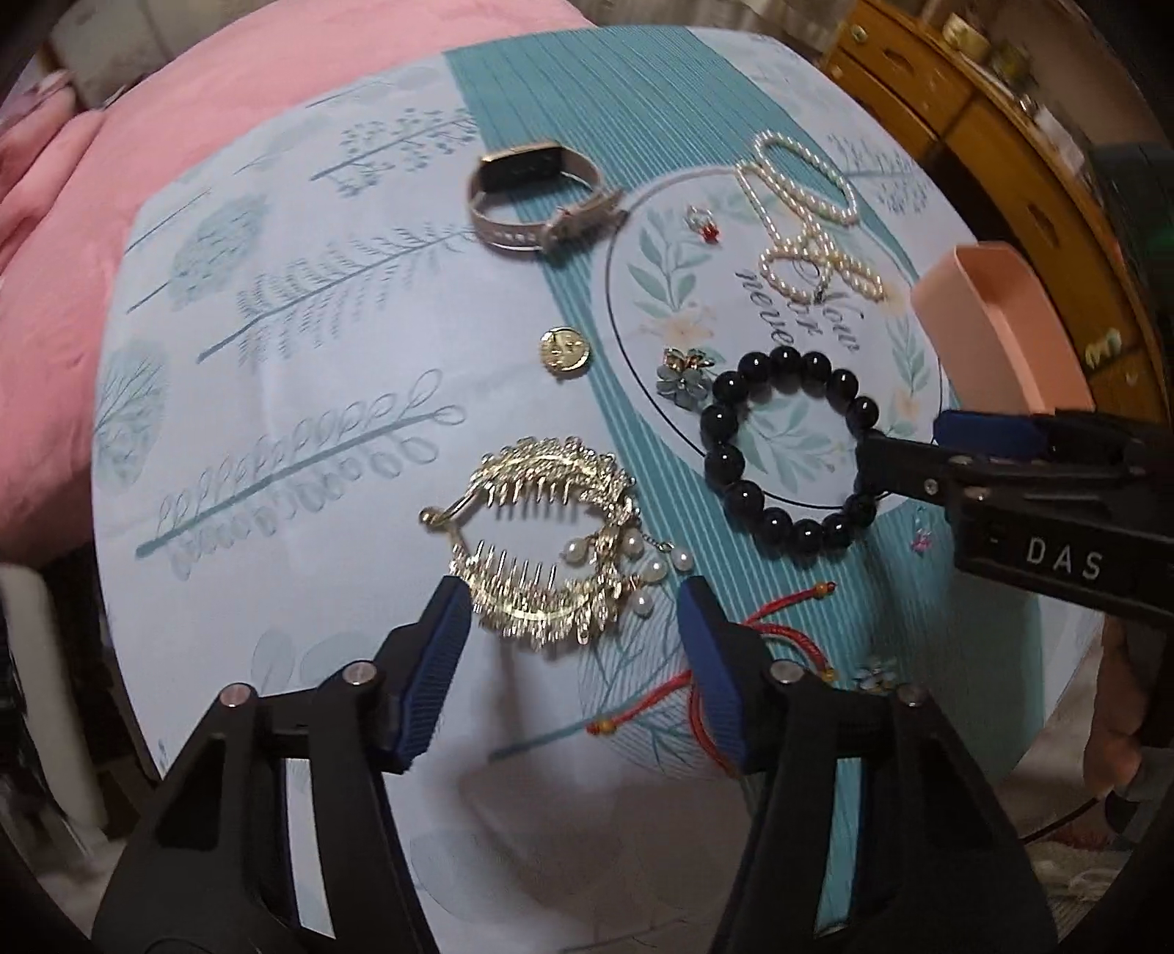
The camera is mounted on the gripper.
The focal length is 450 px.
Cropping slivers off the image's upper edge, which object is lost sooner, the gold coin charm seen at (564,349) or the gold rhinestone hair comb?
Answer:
the gold coin charm
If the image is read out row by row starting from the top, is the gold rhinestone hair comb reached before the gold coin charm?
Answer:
no
